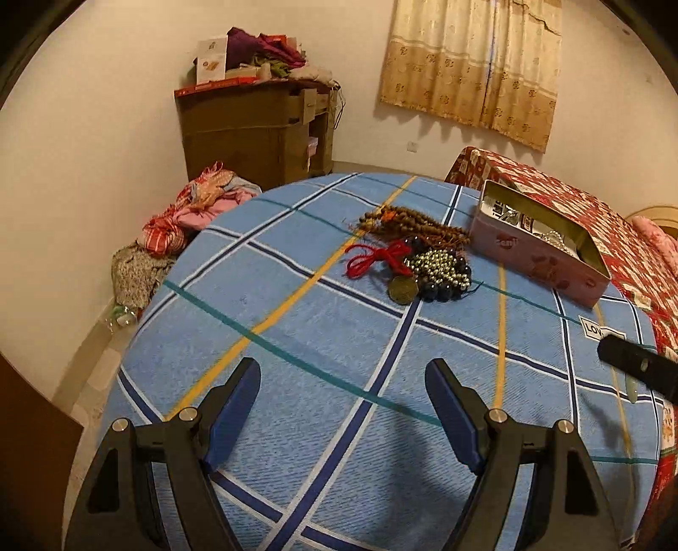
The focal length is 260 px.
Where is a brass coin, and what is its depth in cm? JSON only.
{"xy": [403, 289], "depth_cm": 19.8}
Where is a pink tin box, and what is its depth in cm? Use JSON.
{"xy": [514, 230], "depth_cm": 23.0}
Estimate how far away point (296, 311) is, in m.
0.176
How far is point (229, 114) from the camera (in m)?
0.880
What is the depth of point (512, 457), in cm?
5.0
